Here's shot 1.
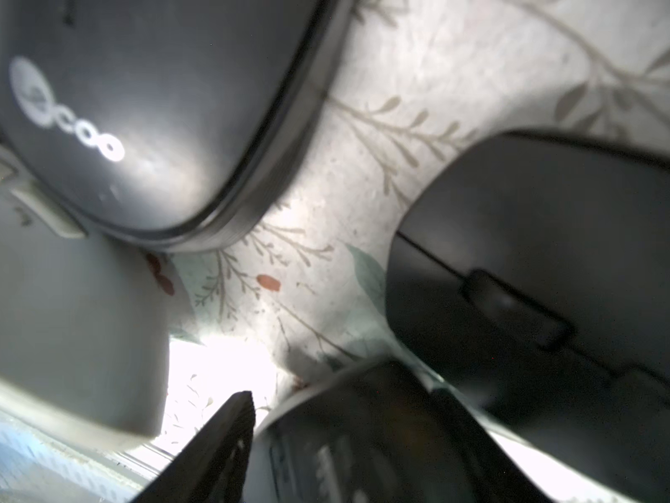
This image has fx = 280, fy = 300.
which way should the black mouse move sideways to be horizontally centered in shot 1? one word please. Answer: left
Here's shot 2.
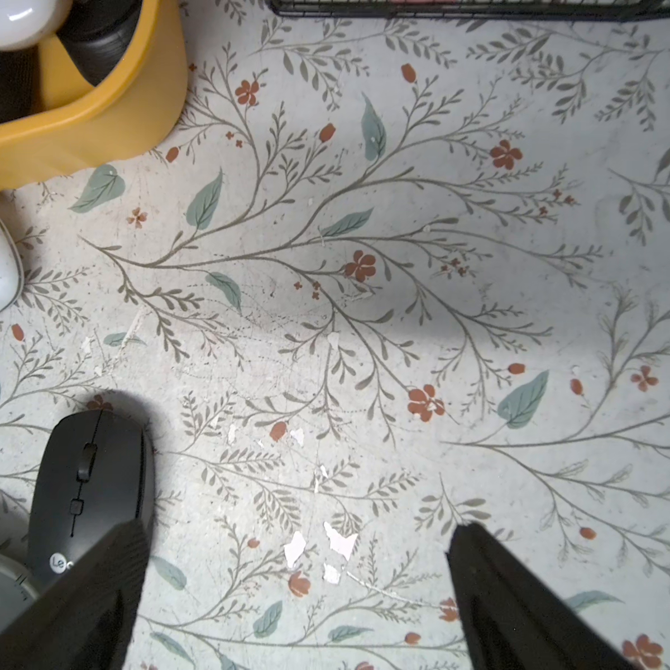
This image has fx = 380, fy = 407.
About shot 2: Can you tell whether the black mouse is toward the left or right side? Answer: left
